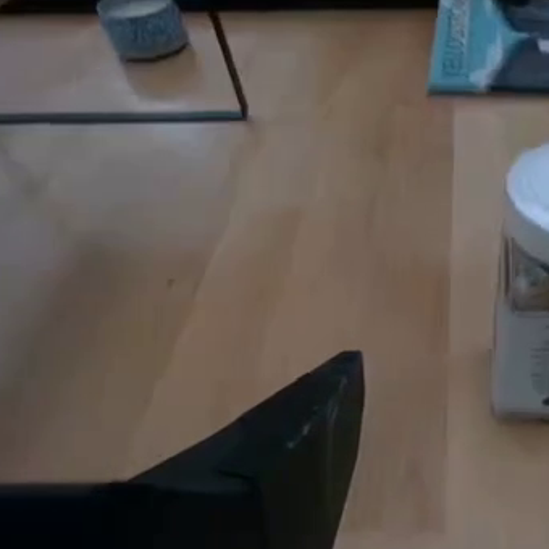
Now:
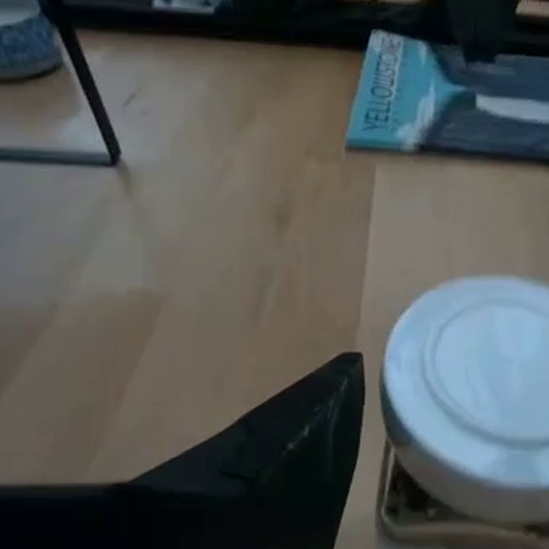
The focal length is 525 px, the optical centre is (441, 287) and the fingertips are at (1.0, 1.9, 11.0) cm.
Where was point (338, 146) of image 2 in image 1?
[420, 92]
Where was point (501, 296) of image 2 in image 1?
out of view
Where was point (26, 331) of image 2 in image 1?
[196, 260]
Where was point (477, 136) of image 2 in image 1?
[540, 75]
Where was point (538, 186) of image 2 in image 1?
out of view
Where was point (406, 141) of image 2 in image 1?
[478, 84]
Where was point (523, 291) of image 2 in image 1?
out of view
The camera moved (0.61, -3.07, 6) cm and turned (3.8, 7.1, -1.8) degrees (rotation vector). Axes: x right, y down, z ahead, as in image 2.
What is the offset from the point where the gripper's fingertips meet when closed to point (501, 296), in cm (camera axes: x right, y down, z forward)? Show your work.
Match in image 1: out of view, so can't triangulate
Depth by eye ≈ 9.7 cm
Right of the camera = (x - centre x) × depth / focal length = (501 - 441) × 9.7 / 525 = 1.1 cm
Down from the camera = (y - centre y) × depth / focal length = (296 - 287) × 9.7 / 525 = 0.2 cm
Offset = (right, down, depth) - fingertips = (1.1, 0.2, 9.7) - (1.0, 1.9, 11.0) = (0.1, -1.7, -1.3) cm
Between the fingers? no
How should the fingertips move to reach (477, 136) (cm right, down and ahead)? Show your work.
Match in image 1: (540, 75)
Lens distortion: small, but the shift is too small to rely on once the turn is undone
Depth by eye ≈ 34.9 cm
Right of the camera = (x - centre x) × depth / focal length = (477 - 441) × 34.9 / 525 = 2.4 cm
Down from the camera = (y - centre y) × depth / focal length = (136 - 287) × 34.9 / 525 = -10.0 cm
Offset = (right, down, depth) - fingertips = (2.4, -10.0, 34.9) - (1.0, 1.9, 11.0) = (1.4, -11.9, 23.9) cm
Between the fingers? no
